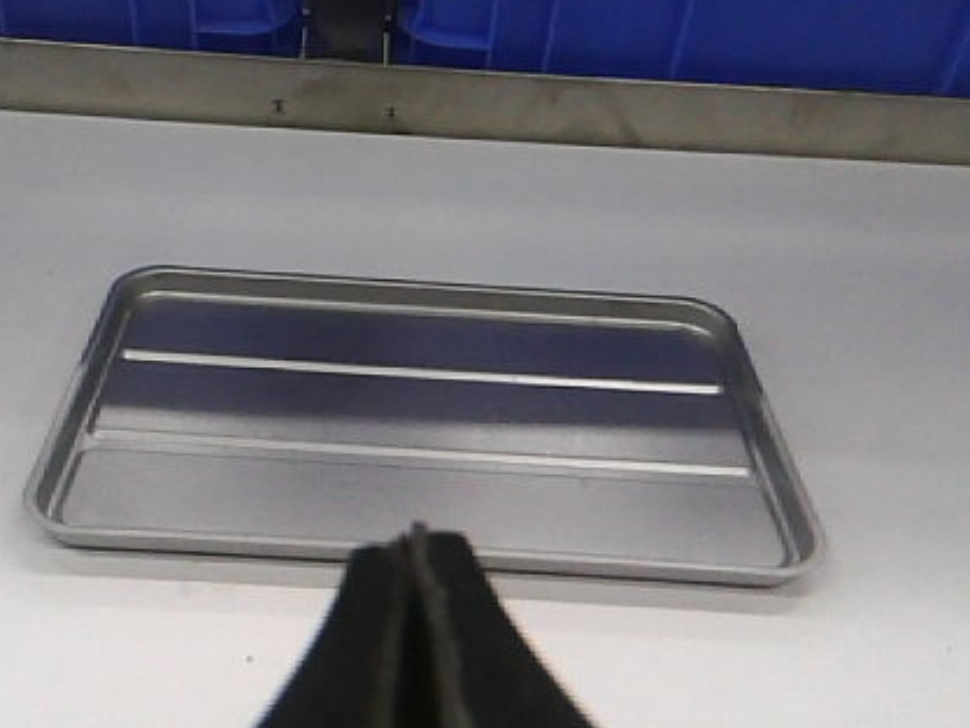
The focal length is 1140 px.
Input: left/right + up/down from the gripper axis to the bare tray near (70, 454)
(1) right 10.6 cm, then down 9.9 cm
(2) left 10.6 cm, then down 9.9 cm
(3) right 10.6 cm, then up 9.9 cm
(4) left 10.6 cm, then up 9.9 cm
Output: 2
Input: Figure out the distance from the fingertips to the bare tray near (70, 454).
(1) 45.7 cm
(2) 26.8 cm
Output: 2
